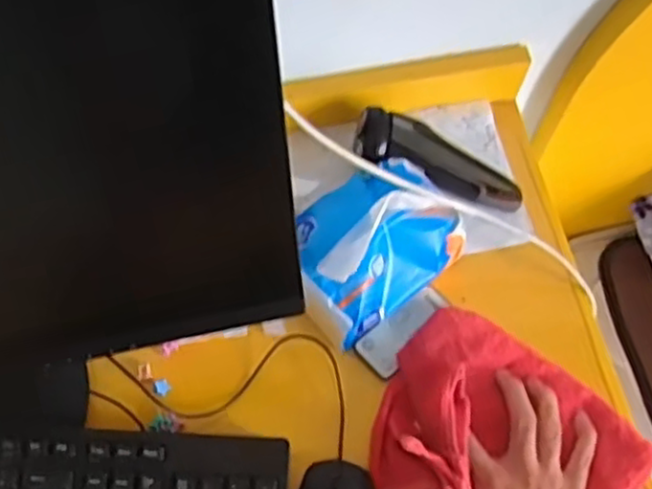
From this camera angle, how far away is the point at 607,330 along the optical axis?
91.7 cm

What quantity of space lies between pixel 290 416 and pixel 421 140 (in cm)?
25.4

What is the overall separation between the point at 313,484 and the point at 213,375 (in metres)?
0.120

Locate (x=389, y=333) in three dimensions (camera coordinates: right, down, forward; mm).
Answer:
(50, 74, 564)

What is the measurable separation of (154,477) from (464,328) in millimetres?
261

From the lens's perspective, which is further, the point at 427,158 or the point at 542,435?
the point at 427,158

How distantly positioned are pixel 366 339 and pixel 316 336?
4.0 centimetres

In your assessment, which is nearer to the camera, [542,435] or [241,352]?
[542,435]

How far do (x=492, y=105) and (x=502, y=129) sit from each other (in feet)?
0.078

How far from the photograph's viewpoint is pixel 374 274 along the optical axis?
53.1 cm

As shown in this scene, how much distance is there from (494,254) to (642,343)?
378mm

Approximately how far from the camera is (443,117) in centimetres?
66.8

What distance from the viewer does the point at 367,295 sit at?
0.531m

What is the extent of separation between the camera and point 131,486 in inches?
18.98

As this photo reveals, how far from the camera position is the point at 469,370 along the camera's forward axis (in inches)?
21.43

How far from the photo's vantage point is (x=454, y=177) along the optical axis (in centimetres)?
61.8

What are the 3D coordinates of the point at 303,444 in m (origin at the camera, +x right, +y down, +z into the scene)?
(-0.017, 0.153, 0.520)

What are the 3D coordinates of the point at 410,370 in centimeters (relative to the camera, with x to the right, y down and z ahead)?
(6.5, 10.0, 54.4)

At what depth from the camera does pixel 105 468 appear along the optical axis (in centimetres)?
48.5

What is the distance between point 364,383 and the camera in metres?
0.548
